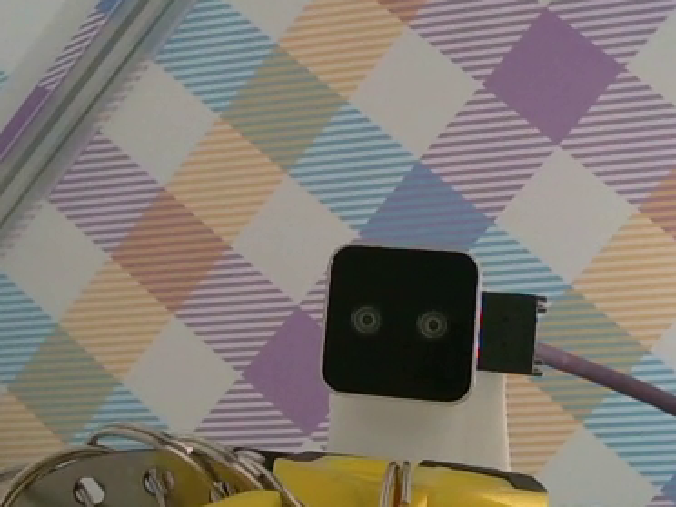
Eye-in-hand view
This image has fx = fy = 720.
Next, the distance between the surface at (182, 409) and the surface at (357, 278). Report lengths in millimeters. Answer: 540
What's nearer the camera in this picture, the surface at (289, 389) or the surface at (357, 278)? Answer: surface at (357, 278)
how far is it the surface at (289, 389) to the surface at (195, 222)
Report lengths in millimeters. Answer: 184
